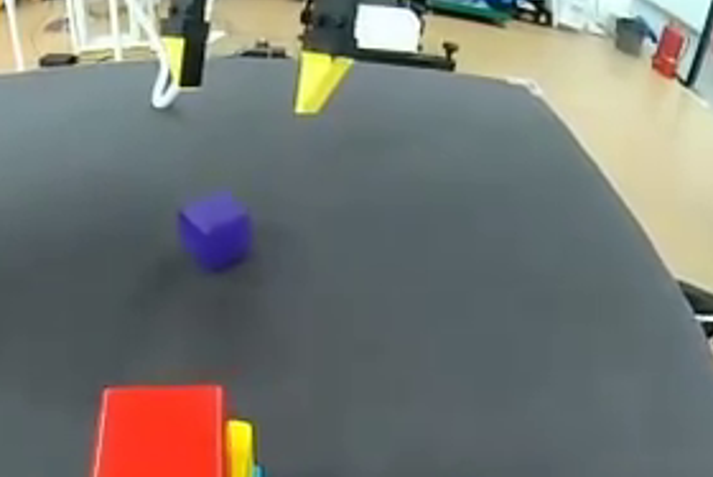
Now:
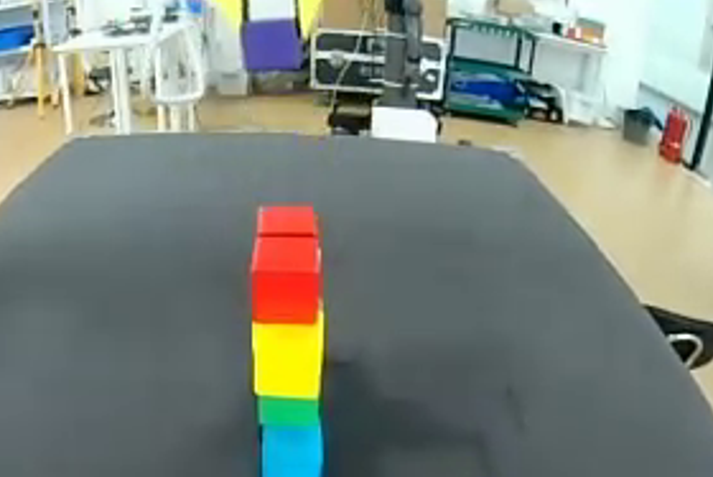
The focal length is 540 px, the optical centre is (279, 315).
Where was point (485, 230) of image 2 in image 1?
[510, 221]
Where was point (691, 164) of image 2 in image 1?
[686, 81]
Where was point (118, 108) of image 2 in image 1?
[72, 13]
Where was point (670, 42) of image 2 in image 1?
out of view
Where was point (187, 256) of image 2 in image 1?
[75, 287]
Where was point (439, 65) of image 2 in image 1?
out of view
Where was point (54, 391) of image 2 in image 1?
out of view
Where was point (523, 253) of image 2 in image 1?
[563, 263]
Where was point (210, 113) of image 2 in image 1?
hidden
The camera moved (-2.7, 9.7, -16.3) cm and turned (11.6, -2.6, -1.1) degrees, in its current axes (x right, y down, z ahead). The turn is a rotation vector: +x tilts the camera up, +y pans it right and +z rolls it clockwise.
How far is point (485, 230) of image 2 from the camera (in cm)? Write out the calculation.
In image 1: (510, 221)
Lens distortion: too large to triangulate
Estimated depth: about 52.8 cm
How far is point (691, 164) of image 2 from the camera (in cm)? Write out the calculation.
In image 1: (686, 81)
Lens distortion: too large to triangulate
Estimated depth: about 332.6 cm
